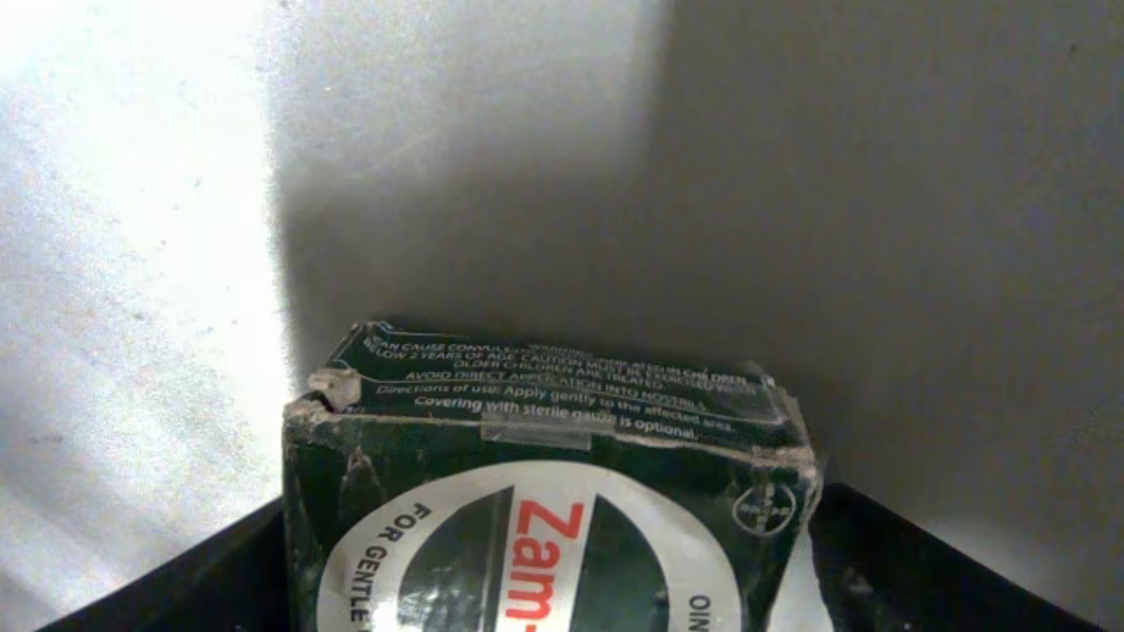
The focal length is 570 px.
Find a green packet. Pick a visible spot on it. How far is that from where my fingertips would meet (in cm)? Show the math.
Where the fingertips would meet: pixel (561, 518), depth ≈ 9.5 cm
Green packet: pixel (545, 488), depth ≈ 6.5 cm
Ahead = object depth − fingertip depth = 6.5 − 9.5 = -3.0 cm
Right of the fingertips ≈ -0.1 cm
Down from the fingertips ≈ -1.4 cm
Straight-line distance = √(ahead² + right² + down²) = √((-3.0)² + (-0.1)² + (-1.4)²) = 3.3 cm
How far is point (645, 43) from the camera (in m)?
0.070
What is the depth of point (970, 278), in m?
0.080
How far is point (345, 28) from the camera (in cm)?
6.9
